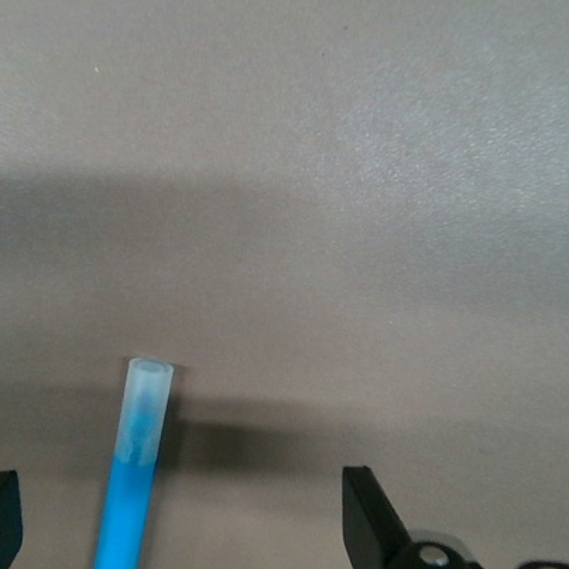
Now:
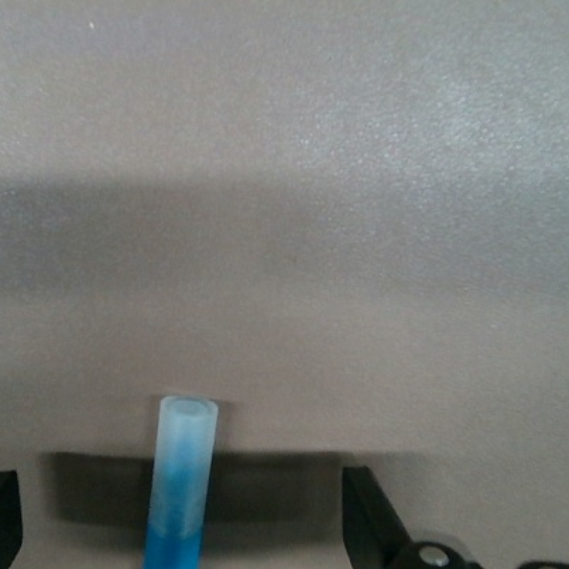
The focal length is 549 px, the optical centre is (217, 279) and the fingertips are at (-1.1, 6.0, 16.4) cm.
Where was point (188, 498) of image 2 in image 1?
[145, 436]
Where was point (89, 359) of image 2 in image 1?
[78, 325]
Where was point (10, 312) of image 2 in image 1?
[18, 284]
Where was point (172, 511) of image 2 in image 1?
[133, 446]
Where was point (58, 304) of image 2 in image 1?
[56, 280]
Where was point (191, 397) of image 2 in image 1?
[155, 360]
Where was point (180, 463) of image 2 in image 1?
[140, 409]
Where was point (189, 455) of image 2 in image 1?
[149, 403]
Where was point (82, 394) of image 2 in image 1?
[70, 352]
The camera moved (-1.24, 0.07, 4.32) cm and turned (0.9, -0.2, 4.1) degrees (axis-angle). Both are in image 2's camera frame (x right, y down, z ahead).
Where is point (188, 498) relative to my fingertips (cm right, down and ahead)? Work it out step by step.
Match in image 1: (145, 436)
Lens distortion: small
With the camera's turn undone = (145, 436) rotated by (-0.9, 0.2, -4.1) degrees = (158, 450)
Shift in y = 450 - 498 = -48 px
Pixels from centre = 450 - 279 = 171 px
Depth = (focal length · move down - pixels from centre · move ahead) / shift = (549 · 0.07 - 171 · 4.32) / (-48) = (38.43 - 738.72) / (-48) = -700.29 / (-48) = 14.6 cm
Right of the camera = (x - centre x) · depth / focal length = (188 - 217) · 14.6 / 549 = -0.8 cm
Down from the camera = (y - centre y) · depth / focal length = (498 - 279) · 14.6 / 549 = 5.8 cm
From the fingertips = (right, down, depth) - fingertips = (-0.8, 5.8, 14.6) - (-1.1, 6.0, 16.4) = (0.3, -0.2, -1.8) cm
Between the fingers? yes
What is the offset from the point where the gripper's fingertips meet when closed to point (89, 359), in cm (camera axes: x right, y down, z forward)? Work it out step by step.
Match in image 1: (78, 325)
Lens distortion: small
With the camera's turn undone = (78, 325) rotated by (-0.9, 0.2, -4.1) degrees = (84, 343)
Shift in y = 343 - 359 = -16 px
Pixels from centre = 343 - 279 = 64 px
Depth = (focal length · move down - pixels from centre · move ahead) / shift = (549 · 0.07 - 64 · 4.32) / (-16) = (38.43 - 276.48) / (-16) = -238.05 / (-16) = 14.9 cm
Right of the camera = (x - centre x) · depth / focal length = (89 - 217) · 14.9 / 549 = -3.5 cm
Down from the camera = (y - centre y) · depth / focal length = (359 - 279) · 14.9 / 549 = 2.2 cm
From the fingertips = (right, down, depth) - fingertips = (-3.5, 2.2, 14.9) - (-1.1, 6.0, 16.4) = (-2.4, -3.8, -1.5) cm
Between the fingers? no
